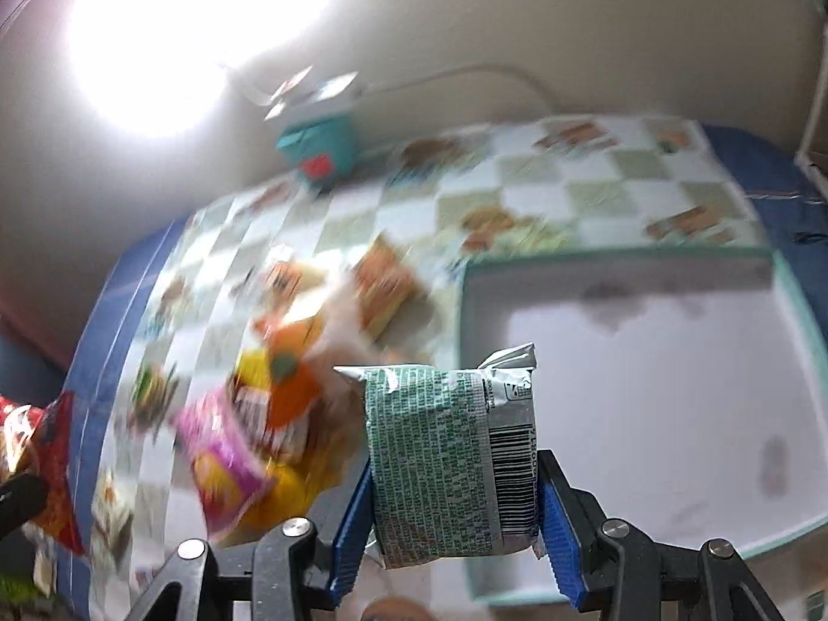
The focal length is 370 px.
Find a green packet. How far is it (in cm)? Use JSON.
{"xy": [448, 465], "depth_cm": 10.5}
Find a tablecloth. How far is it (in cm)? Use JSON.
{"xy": [594, 189], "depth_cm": 33.7}
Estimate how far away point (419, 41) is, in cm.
32.4
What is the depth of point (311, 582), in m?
0.068
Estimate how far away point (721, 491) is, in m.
0.192
